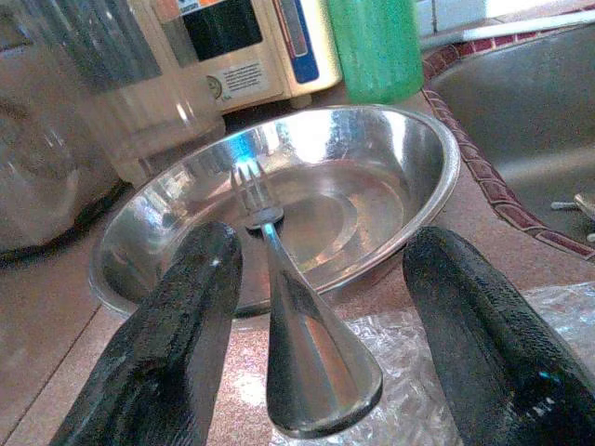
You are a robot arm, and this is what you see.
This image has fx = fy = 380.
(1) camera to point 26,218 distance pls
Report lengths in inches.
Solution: 8.8
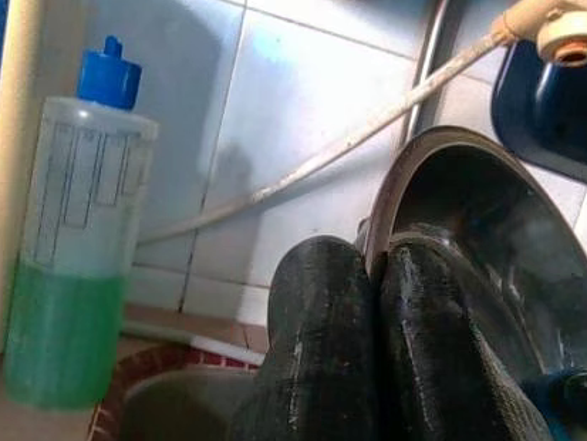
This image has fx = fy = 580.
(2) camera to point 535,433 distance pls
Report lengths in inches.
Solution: 2.4
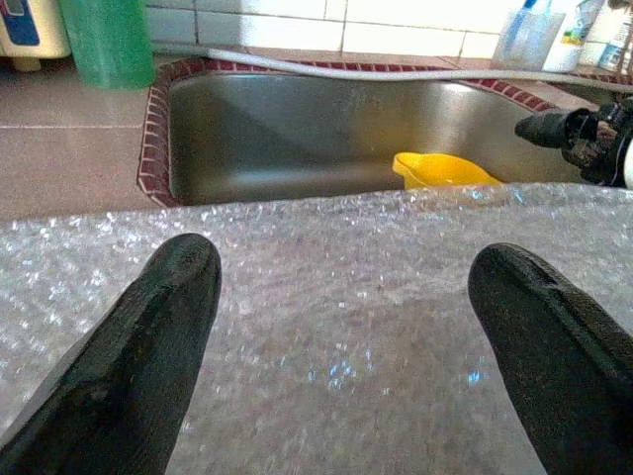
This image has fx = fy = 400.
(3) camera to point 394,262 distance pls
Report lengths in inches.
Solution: 6.2
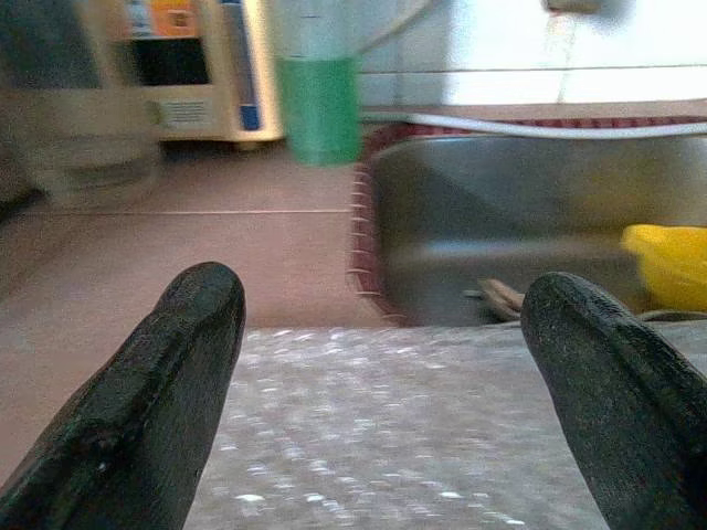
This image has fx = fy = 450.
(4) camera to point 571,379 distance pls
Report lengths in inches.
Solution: 3.3
